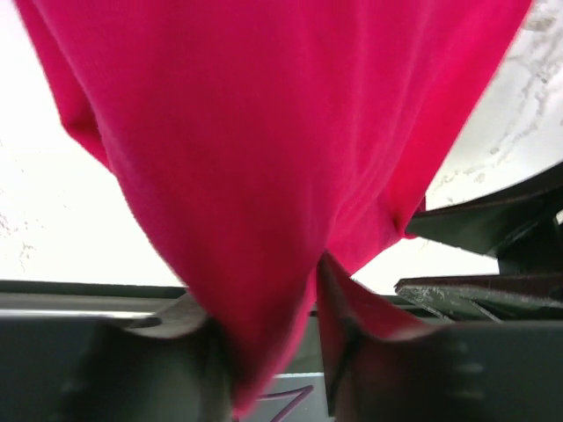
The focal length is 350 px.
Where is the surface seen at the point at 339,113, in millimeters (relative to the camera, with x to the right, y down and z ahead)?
(18, -33, 116)

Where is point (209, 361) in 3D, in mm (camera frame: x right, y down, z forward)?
(-14, 27, 63)

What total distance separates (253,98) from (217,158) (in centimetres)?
1.9

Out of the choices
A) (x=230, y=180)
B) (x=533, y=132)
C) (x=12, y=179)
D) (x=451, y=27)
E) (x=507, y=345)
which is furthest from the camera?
(x=533, y=132)

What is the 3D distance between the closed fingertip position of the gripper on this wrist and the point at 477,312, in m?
0.131

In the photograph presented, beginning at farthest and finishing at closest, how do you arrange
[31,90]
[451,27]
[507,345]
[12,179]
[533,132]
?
[533,132] → [12,179] → [31,90] → [451,27] → [507,345]

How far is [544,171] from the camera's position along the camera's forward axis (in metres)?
0.211

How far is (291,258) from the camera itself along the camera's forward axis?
4.30 inches

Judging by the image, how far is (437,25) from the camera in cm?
15.4

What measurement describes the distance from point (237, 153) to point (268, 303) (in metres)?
0.046

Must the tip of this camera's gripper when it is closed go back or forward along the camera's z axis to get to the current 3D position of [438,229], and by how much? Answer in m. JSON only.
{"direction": "forward", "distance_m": 0.092}

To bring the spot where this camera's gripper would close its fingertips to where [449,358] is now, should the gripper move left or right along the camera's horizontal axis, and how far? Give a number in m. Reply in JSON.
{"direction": "right", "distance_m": 0.017}

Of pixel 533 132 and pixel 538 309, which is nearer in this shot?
pixel 538 309

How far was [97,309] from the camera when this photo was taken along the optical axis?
0.336 metres

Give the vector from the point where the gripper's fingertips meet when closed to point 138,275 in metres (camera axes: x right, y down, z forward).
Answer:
(-0.139, 0.041, 0.177)

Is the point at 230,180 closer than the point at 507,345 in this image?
No

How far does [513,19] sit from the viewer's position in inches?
6.87

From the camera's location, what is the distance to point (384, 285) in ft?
1.335

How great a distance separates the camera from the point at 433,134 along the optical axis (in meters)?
0.208

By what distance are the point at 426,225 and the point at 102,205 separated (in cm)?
24.9

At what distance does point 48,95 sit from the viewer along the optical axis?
223 millimetres

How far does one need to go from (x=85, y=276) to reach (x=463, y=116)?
13.01 inches

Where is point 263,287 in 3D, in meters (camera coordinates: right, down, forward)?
(-0.007, 0.022, 0.102)

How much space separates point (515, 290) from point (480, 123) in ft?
0.592

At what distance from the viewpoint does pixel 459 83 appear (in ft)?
0.622

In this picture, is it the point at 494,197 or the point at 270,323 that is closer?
the point at 270,323

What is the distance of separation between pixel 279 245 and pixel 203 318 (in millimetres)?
35
